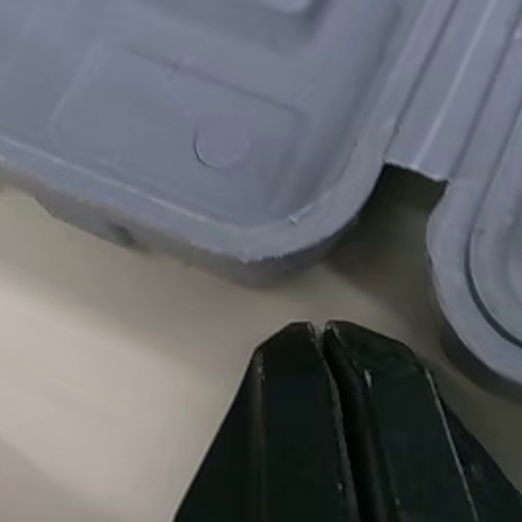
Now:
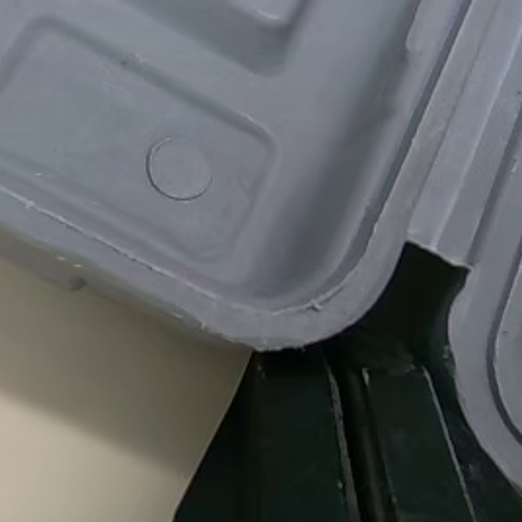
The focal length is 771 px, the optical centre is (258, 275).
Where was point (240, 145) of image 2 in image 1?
[273, 118]
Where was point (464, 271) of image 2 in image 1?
[445, 184]
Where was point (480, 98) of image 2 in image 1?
[463, 33]
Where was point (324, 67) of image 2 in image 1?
[348, 42]
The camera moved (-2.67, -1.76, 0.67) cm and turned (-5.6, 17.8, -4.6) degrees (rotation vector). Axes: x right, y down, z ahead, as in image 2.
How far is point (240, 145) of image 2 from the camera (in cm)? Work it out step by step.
Match in image 1: (273, 118)
Lens distortion: small
Without the rotation = (273, 118) rotated by (5.6, -17.8, 4.6) degrees = (41, 21)
Parallax in x = 41 - 240 = -199 px
Pixels from centre = 41 - 258 = -217 px
Depth = (focal length * move right - pixels from centre * move ahead) / parallax = (771 * (-2.67) - (-217) * 0.67) / (-199) = (-2058.57 - (-145.39)) / (-199) = -1913.18 / (-199) = 9.6 cm
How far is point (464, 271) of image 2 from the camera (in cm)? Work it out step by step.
Match in image 1: (445, 184)
Lens distortion: small
Without the rotation = (445, 184) rotated by (5.6, -17.8, 4.6) degrees = (213, 115)
Parallax in x = 213 - 464 = -251 px
Pixels from centre = 213 - 258 = -45 px
Depth = (focal length * move right - pixels from centre * move ahead) / parallax = (771 * (-2.67) - (-45) * 0.67) / (-251) = (-2058.57 - (-30.15)) / (-251) = -2028.42 / (-251) = 8.1 cm
